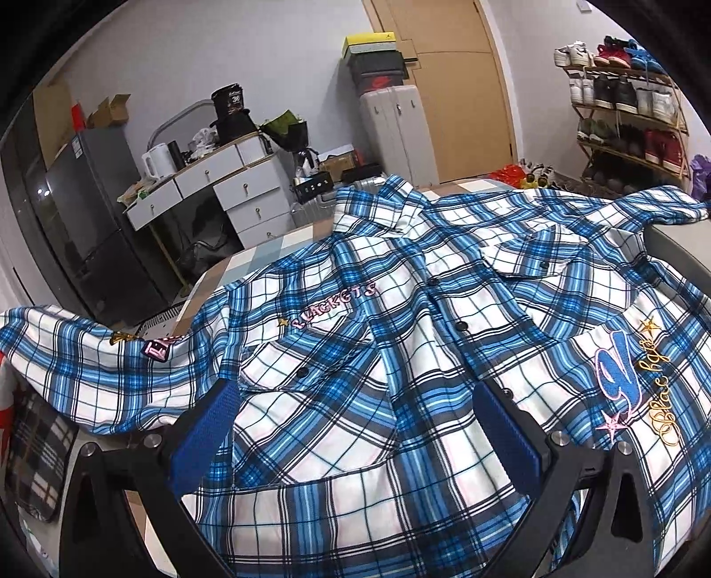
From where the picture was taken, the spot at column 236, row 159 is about 1111 millimetres away.
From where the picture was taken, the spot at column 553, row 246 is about 245 millimetres away.
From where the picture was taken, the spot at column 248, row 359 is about 253 millimetres away.
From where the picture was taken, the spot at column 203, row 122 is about 1199 millimetres away.
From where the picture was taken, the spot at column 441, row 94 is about 1358 millimetres away.
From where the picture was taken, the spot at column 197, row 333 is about 292 millimetres away.
